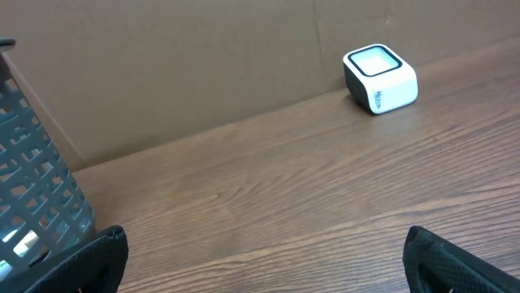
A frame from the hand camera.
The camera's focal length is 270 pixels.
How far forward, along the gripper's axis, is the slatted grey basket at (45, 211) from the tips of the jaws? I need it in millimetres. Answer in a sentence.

The axial distance from the jaws to the slatted grey basket at (45, 211) is 163 mm.

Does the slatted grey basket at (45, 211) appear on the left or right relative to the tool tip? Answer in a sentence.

To bring the tool in line with the slatted grey basket at (45, 211), nudge it left.

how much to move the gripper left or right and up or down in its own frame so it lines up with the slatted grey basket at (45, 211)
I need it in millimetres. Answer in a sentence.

Aligning the claw with the slatted grey basket at (45, 211) in the end effector's frame takes 244 mm to the left and 123 mm down.

